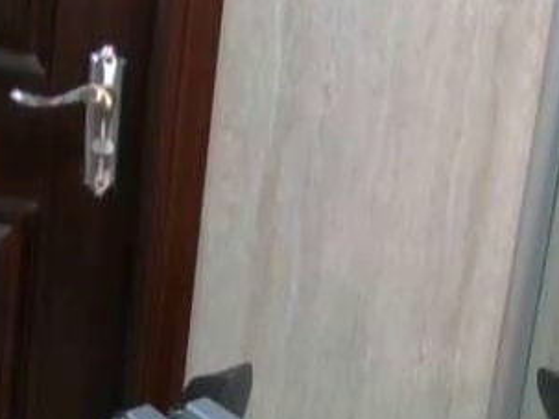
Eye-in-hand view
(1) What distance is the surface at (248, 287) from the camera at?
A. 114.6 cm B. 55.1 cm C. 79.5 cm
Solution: C.
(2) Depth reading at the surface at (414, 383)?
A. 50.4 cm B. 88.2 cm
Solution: B.
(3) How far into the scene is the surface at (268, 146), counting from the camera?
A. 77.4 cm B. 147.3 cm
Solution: A.
